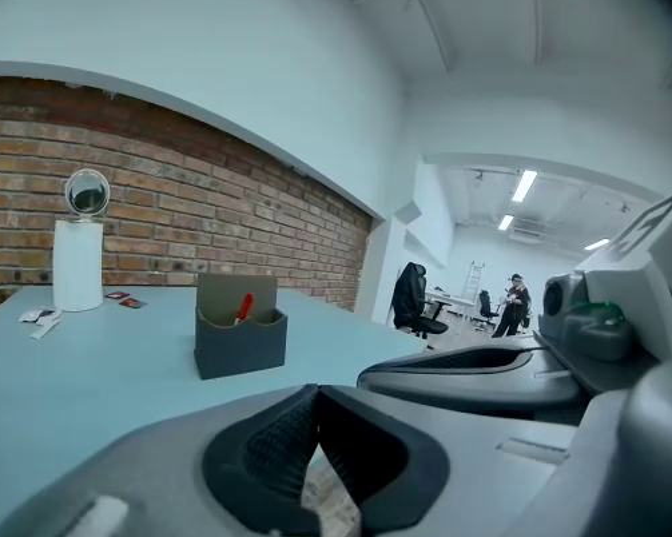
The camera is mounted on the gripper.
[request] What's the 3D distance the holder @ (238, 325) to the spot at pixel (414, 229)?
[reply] 7.9 ft
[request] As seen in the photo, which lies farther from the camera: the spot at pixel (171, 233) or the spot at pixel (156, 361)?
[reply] The spot at pixel (171, 233)
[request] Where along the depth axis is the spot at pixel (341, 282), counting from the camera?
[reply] 5.1 ft
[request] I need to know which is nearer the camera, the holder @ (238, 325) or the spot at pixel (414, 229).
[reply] The holder @ (238, 325)
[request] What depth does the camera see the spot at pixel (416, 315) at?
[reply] 7.6 ft
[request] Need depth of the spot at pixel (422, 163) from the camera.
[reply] 5.6 ft
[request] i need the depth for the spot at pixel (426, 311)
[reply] 8.4 ft
